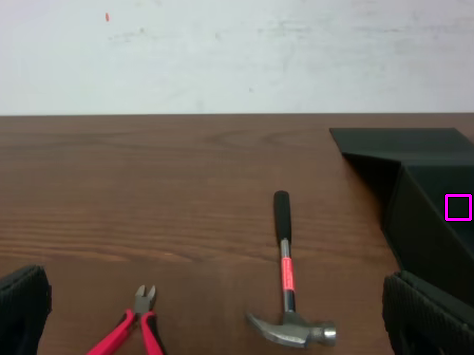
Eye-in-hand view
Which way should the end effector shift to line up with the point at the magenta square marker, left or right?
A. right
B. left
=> A
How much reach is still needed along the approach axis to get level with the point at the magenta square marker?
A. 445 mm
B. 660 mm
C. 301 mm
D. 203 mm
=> D
